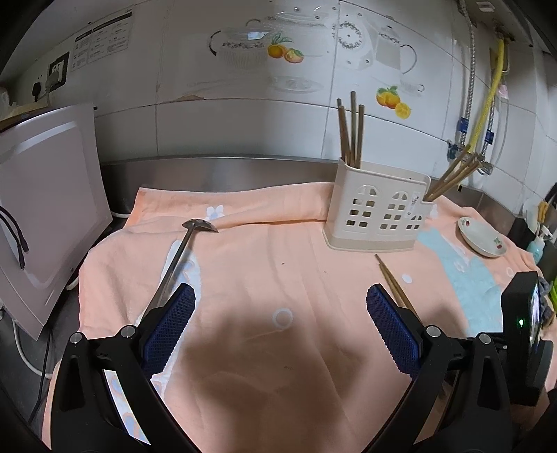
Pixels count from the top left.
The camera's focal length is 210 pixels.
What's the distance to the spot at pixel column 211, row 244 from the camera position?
About 31.9 cm from the camera.
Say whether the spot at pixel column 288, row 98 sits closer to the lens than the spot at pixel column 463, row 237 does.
Yes.
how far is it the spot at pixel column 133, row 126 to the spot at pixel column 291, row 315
~43.4 cm
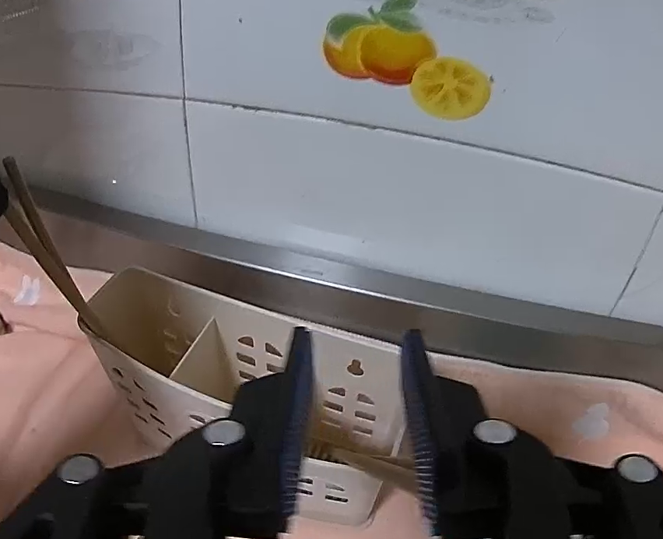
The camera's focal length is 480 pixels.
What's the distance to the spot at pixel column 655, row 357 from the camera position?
About 30.0 cm from the camera.
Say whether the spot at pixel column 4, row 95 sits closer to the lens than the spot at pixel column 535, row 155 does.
No.
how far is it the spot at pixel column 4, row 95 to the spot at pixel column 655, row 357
~60.0 cm
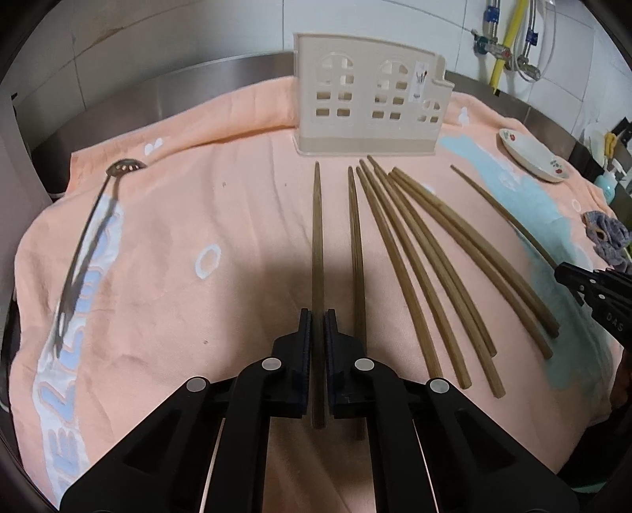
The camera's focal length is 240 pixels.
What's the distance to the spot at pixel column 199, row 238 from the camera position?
About 17.6 cm from the camera.
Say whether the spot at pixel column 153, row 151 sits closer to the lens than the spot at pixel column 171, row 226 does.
No.
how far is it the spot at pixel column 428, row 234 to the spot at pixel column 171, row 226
~21.9 cm
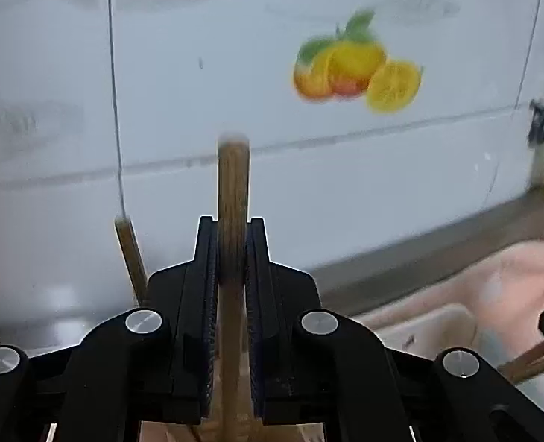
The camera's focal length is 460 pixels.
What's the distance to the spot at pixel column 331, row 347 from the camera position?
About 7.9 cm from the camera.
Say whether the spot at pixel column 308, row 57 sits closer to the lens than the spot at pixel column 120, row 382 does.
No.
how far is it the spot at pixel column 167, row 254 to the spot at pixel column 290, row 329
~21.2 cm
